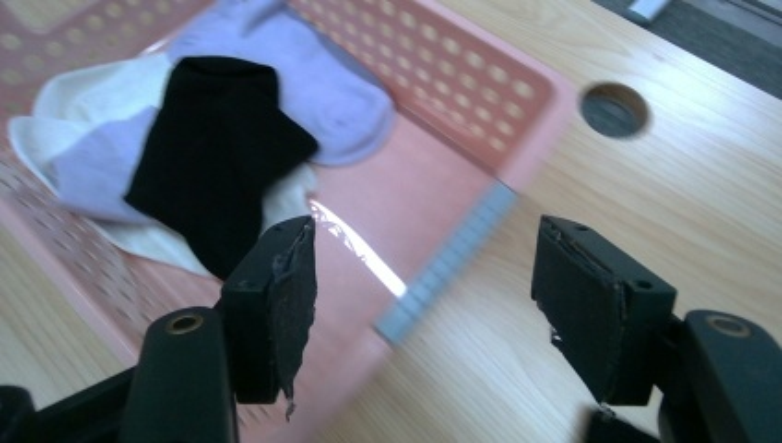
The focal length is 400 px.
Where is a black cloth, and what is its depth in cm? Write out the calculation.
Pixel: (225, 144)
Edge pixels: (168, 225), (272, 69)
Size in pixels = sqrt((272 - 168)**2 + (225 - 69)**2) = 187 px
Physical size ~ 12.5 cm
Depth = focal length * physical size / size in pixels = 400 * 12.5 / 187 = 26.7 cm
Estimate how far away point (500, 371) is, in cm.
21.6
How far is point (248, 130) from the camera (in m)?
0.25
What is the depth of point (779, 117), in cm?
27.8
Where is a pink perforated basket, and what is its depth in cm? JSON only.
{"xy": [484, 104], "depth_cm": 22.7}
